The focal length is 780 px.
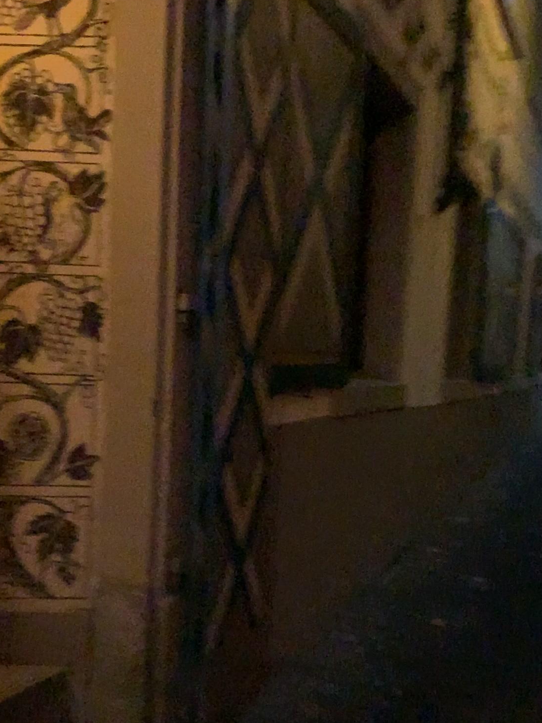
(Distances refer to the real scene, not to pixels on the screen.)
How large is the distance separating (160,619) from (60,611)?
11.5 inches

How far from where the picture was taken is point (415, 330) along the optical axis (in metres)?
4.61

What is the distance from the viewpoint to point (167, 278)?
2.20 meters

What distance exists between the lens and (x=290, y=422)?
2.93 meters

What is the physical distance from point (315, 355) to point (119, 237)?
3.85 ft

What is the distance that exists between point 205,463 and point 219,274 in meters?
0.54

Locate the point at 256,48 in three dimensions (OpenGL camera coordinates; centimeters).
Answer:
(-4, 90, -229)

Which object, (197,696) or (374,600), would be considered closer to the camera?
(197,696)

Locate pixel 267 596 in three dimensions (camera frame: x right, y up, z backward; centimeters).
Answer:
(-1, -83, -273)

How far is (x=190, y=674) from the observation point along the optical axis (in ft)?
7.43

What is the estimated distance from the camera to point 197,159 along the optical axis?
7.26 ft

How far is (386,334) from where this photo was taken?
449 centimetres

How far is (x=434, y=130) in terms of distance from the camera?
14.9 feet

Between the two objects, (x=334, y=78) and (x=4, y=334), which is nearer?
(x=4, y=334)

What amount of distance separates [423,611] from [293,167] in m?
2.17

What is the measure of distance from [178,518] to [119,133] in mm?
1093

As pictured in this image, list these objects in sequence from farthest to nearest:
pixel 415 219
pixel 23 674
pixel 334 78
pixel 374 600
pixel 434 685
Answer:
pixel 415 219
pixel 374 600
pixel 334 78
pixel 434 685
pixel 23 674

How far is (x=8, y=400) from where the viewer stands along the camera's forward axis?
89.1 inches

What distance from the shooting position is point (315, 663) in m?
3.06

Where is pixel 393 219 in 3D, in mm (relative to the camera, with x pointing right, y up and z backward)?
(694, 804, -4442)

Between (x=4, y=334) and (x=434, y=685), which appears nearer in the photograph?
(x=4, y=334)

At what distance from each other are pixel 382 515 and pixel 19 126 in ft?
9.10

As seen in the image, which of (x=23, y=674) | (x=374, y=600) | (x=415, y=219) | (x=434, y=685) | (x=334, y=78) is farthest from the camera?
(x=415, y=219)
